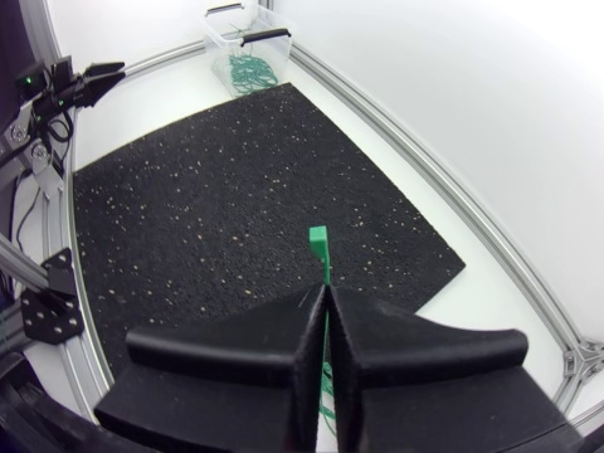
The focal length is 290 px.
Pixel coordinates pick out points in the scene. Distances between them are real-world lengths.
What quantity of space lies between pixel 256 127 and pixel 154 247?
32.2 cm

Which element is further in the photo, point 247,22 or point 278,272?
point 247,22

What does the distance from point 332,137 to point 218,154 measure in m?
0.238

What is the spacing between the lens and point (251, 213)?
1.556 ft

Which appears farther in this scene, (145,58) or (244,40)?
(145,58)

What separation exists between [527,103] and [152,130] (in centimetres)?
76.1

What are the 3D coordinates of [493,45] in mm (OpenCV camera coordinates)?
(302, -291, 314)

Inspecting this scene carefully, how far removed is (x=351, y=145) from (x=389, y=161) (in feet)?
0.285

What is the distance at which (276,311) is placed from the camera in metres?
0.068

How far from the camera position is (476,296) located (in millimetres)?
428

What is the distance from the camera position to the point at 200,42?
76.5 centimetres

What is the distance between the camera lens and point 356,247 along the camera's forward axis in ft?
1.489

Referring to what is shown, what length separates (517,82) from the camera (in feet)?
1.028

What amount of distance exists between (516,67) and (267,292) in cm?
52.5

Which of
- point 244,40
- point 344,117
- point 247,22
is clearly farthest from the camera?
point 247,22

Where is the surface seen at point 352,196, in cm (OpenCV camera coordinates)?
(9.0, -5.3, 50.3)

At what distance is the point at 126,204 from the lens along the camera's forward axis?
1.530 ft

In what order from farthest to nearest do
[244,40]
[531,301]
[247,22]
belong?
[247,22]
[244,40]
[531,301]

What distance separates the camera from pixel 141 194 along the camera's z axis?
48.0 cm

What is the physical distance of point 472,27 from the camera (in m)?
0.326

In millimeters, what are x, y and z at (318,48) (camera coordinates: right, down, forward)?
(38, -510, 708)

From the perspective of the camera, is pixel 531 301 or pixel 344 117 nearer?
pixel 531 301

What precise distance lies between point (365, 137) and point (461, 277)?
1.174ft
